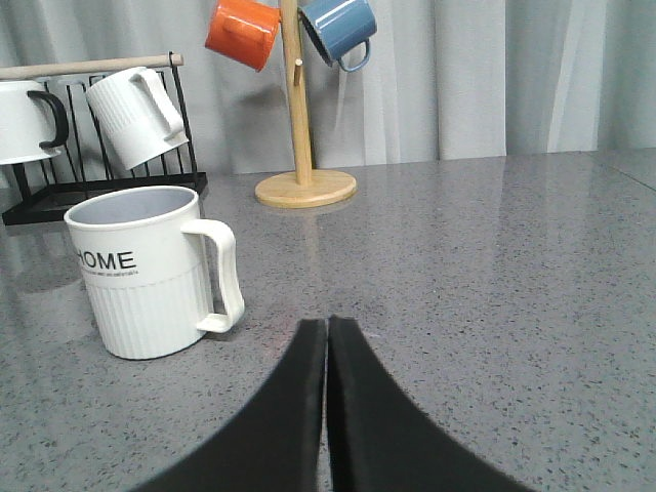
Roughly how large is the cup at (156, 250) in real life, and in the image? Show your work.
Actual size ≈ 11.8 cm
Edges: (136, 187), (186, 345)
Apparent size = √((186 − 136)² + (345 − 187)²) = 166 px
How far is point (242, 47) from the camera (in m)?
0.569
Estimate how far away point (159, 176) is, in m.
0.740
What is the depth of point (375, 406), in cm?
7.5
